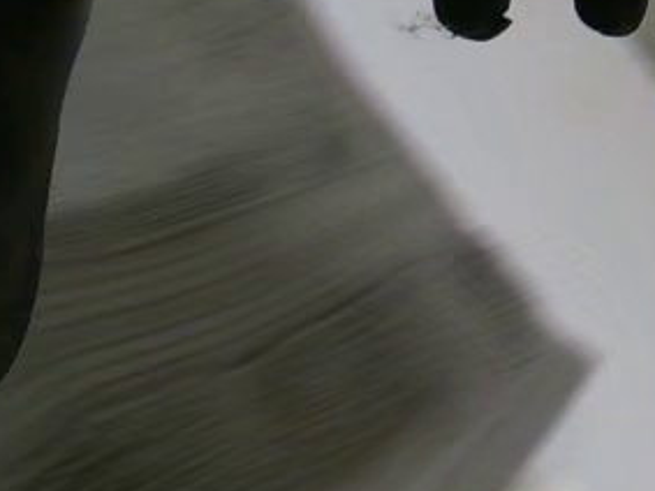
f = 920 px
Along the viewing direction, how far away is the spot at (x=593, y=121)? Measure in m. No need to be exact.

about 0.54 meters

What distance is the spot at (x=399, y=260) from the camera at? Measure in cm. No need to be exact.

about 39 centimeters

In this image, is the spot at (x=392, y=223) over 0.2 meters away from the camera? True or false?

true

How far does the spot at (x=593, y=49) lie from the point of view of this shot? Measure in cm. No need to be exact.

about 59 centimeters

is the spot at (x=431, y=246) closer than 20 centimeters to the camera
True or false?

false

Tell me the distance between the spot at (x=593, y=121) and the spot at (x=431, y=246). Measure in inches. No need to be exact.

about 7 inches

